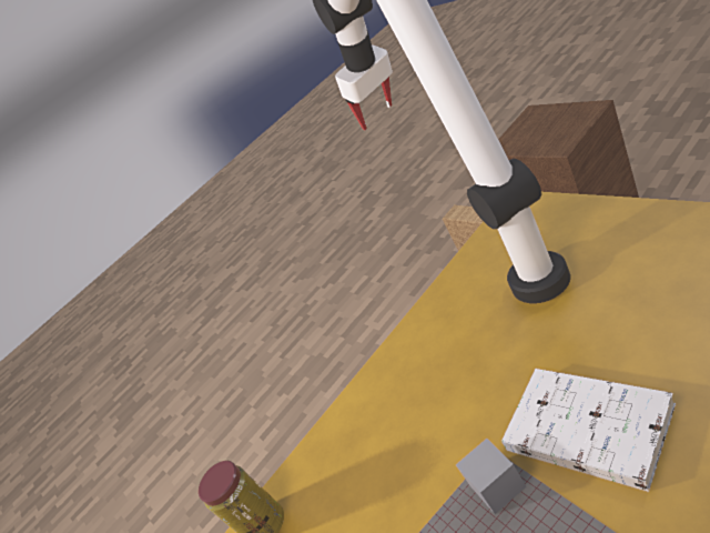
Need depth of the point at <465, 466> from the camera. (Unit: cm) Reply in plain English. Its depth is about 75.4 centimetres.
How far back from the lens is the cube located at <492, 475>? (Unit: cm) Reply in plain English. It's about 72.7 centimetres away.
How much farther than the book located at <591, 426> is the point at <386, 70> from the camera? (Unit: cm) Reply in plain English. By about 45.7 centimetres.
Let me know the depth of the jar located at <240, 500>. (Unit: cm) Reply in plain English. Maybe 82.8 centimetres.
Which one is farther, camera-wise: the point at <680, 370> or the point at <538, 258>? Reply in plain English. The point at <538, 258> is the more distant one.
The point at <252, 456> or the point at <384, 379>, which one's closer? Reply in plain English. The point at <384, 379> is closer to the camera.
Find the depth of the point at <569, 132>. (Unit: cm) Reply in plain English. Roughly 199.5 centimetres from the viewpoint.
